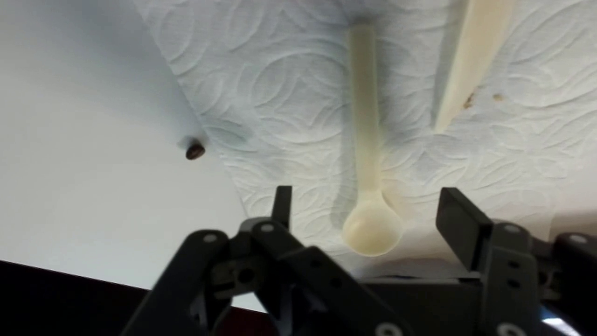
How far should the jaws open to grab the handle seen at (361, 34)? 1.1 centimetres.
For the spoon seen at (371, 229) and the paper towel, whose distance to the camera is larger? The spoon.
What distance is the handle seen at (361, 34) from the camera at? 12.2 centimetres.
